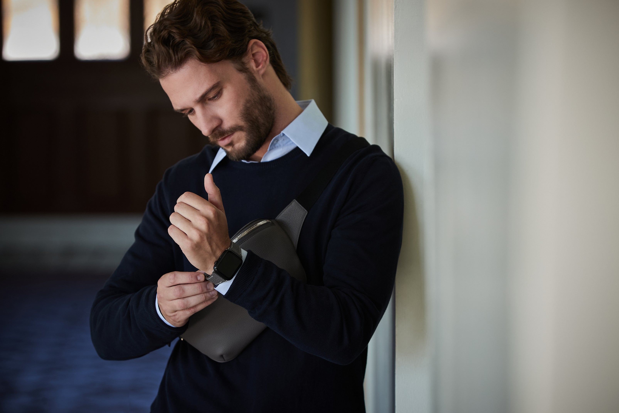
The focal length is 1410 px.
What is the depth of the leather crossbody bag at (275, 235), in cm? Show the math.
Opposite edges: (346, 142), (231, 360)
True size ≈ 37.1 cm
Apparent size = √((346 - 231)² + (360 - 142)²) = 246 px
Depth = focal length × true size / apparent size = 1410 × 37.1 / 246 = 212.6 cm
